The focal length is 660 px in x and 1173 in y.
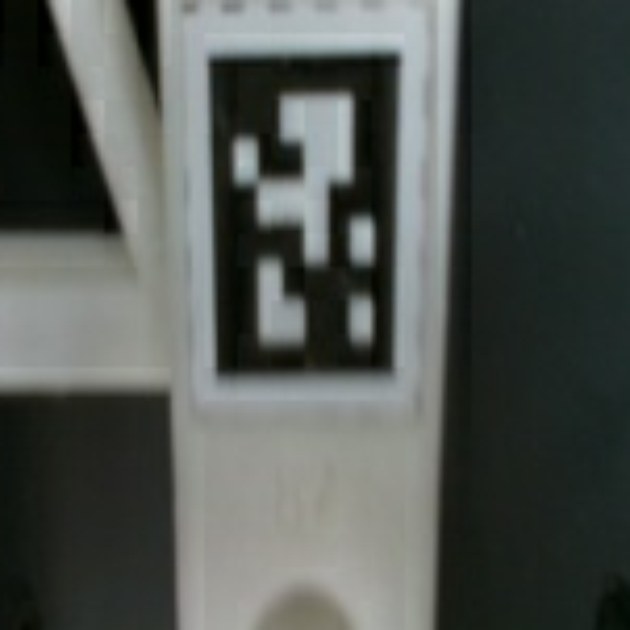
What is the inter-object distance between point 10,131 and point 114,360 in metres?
0.032

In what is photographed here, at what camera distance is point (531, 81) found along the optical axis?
99mm

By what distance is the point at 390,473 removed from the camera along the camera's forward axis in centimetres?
7.5

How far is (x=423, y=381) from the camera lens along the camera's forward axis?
74 mm

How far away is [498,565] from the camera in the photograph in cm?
11.2

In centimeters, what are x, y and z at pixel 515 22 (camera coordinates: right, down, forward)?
(2.9, -2.4, 9.8)

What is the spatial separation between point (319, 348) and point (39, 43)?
0.169 feet

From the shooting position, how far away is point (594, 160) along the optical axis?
0.101m

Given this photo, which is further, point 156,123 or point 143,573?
point 143,573

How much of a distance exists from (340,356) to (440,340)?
11 mm

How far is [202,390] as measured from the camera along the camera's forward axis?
73 mm

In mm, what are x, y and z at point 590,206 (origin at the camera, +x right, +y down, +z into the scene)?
(42, -9, 102)

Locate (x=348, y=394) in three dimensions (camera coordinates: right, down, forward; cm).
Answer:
(0.4, 0.5, 7.4)

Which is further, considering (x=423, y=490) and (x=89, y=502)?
(x=89, y=502)

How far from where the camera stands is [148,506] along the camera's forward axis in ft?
0.353

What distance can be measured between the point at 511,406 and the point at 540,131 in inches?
0.97

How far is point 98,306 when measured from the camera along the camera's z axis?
0.078 meters

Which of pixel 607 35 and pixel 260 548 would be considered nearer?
pixel 260 548

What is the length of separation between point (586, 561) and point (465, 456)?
0.076 feet

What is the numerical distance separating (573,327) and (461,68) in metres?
0.029

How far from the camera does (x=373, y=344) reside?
7.3 cm
